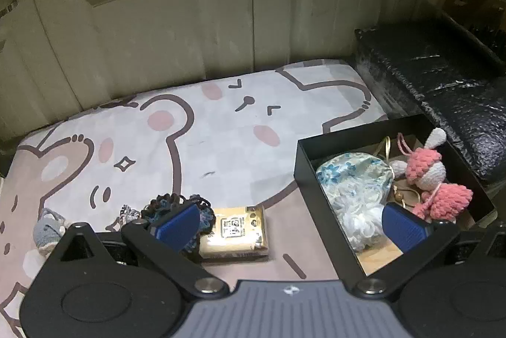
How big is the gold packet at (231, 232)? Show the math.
Real size ≈ 6.1 cm
Opposite edges: (208, 233), (265, 231)
Apparent size = √((265 - 208)² + (233 - 231)²) = 57 px
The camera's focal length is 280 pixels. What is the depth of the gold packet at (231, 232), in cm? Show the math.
Distance from the camera = focal length · real size / apparent size = 280 · 6.1 / 57 = 30.0 cm
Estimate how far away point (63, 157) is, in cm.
35.2
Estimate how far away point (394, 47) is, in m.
0.446
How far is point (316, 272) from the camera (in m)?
0.278
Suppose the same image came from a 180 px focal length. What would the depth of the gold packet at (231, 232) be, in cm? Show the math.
Distance from the camera = focal length · real size / apparent size = 180 · 6.1 / 57 = 19.3 cm
